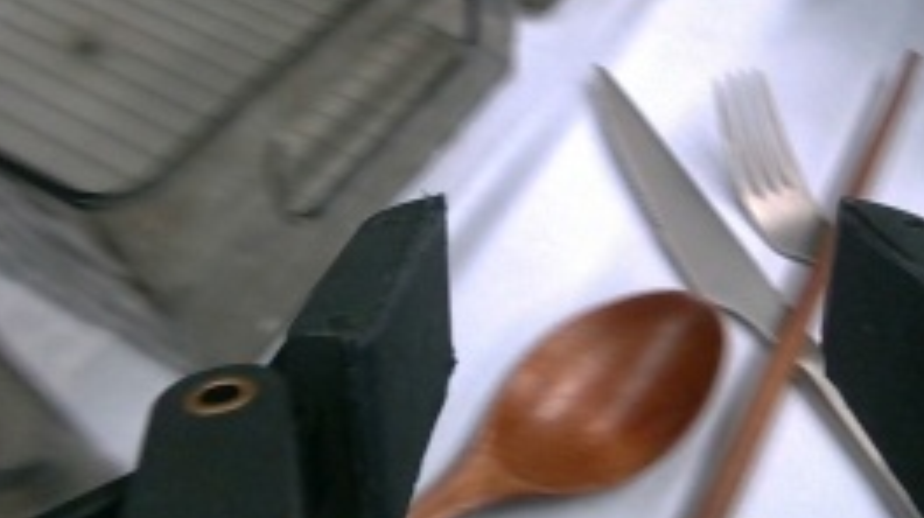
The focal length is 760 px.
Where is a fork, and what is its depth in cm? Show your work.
Location: (782, 208)
Edges: (727, 80), (805, 259)
Apparent size = √((805 − 727)² + (259 − 80)²) = 195 px
True size ≈ 6.2 cm
Depth = focal length × true size ÷ apparent size = 760 × 6.2 ÷ 195 = 24.2 cm
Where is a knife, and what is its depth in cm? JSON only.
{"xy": [712, 257], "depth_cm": 22.5}
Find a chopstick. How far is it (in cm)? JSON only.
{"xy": [740, 460], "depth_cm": 18.6}
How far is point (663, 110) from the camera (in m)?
0.269
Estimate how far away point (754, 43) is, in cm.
29.8
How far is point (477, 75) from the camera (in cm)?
24.4
